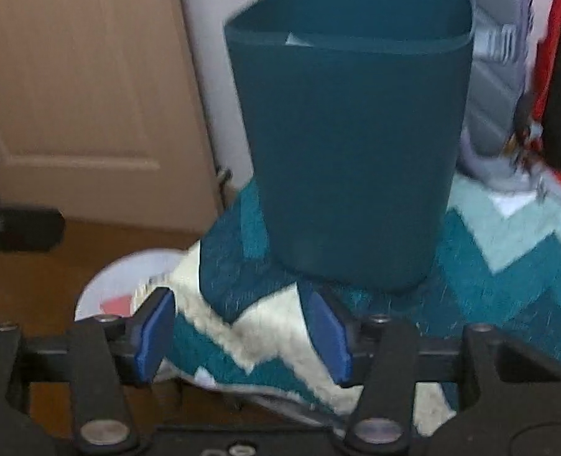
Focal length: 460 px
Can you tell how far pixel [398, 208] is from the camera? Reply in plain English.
Approximately 42.8 cm.

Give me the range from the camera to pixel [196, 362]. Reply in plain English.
Roughly 63.3 cm.

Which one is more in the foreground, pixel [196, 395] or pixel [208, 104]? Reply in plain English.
Pixel [196, 395] is closest.

